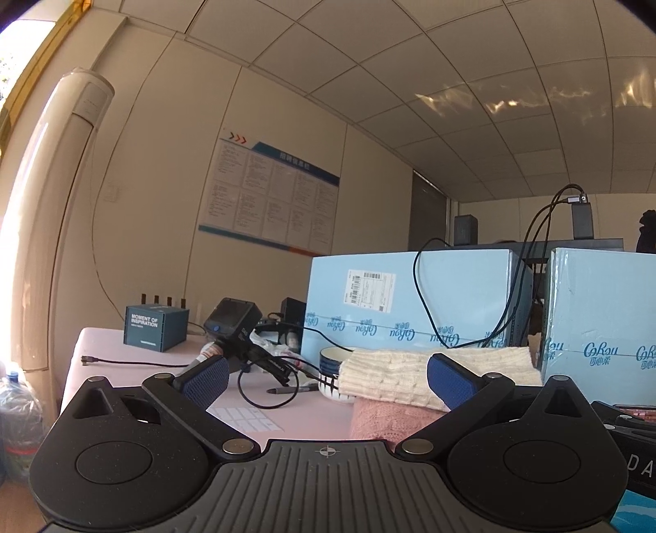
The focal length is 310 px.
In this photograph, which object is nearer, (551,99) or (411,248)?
(551,99)

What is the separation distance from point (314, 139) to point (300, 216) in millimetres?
728

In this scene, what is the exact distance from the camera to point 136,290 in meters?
1.586

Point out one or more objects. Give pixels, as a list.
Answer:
- tabletop [135, 356]

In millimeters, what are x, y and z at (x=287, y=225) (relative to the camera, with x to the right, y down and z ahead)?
(-324, -447, 2344)

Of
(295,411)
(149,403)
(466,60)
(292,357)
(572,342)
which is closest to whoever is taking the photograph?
(149,403)

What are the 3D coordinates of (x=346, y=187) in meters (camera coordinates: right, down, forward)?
(0.156, -0.880, 2.741)

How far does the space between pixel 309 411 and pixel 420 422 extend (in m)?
0.211

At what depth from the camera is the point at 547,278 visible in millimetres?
364

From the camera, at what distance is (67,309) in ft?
4.176

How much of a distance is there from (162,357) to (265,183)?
185.0 cm

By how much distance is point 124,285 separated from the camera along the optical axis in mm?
1526

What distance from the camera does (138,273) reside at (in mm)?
1591

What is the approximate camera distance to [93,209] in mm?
1358

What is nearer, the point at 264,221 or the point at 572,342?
the point at 572,342

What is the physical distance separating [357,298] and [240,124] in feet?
6.485

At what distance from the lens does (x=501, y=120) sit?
214.5cm

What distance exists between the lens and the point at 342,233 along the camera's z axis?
8.962ft
